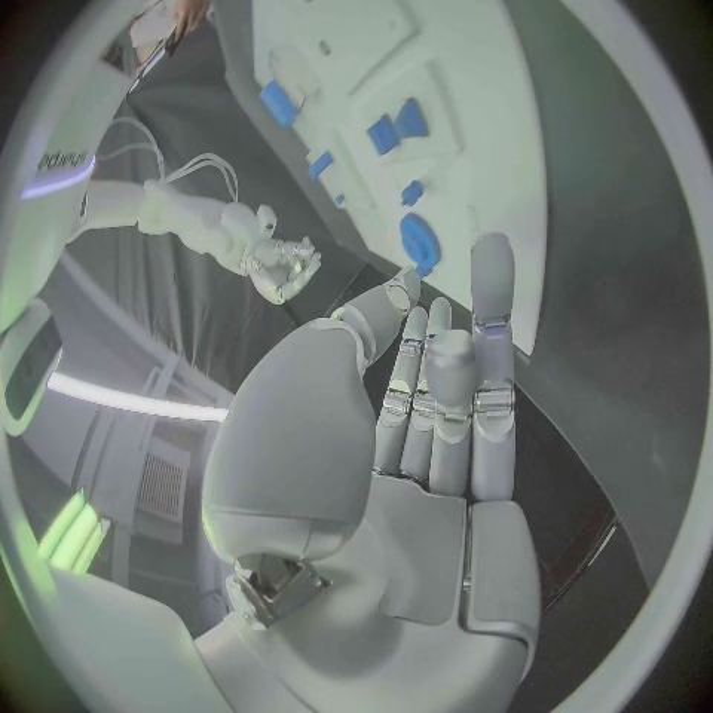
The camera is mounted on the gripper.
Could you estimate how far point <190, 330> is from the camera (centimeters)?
~96 cm
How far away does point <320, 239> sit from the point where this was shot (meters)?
~1.08 m
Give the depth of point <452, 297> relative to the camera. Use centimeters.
~25 cm
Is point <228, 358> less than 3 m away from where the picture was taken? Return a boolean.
true
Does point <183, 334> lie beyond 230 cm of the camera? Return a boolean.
false
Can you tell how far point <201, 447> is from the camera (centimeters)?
~152 cm
